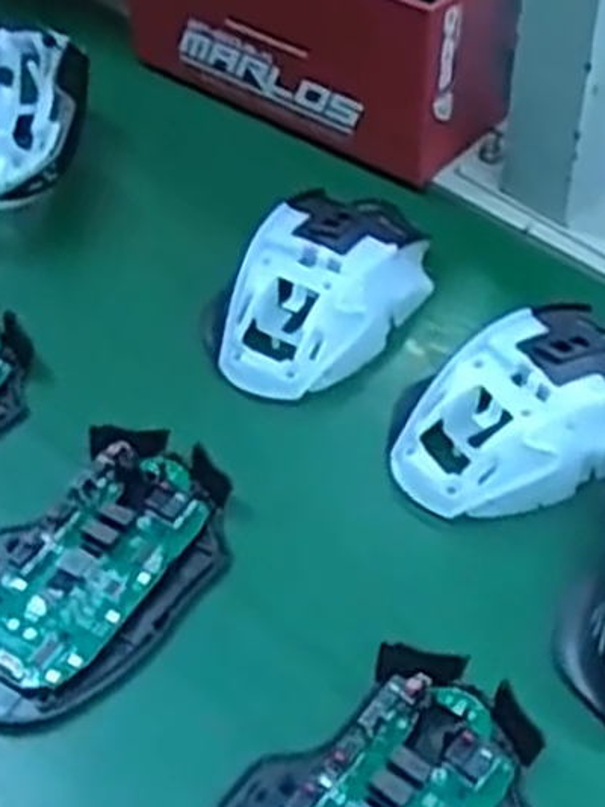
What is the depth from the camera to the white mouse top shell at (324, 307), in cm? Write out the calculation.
Opposite edges: (226, 295), (431, 295)
True span across the view ≈ 8.3 cm
Apparent span = 431 − 226 = 205 px
Focal length ≈ 1180 px
Distance from the camera = focal length × true span ÷ apparent span = 1180 × 8.3 ÷ 205 = 47.8 cm
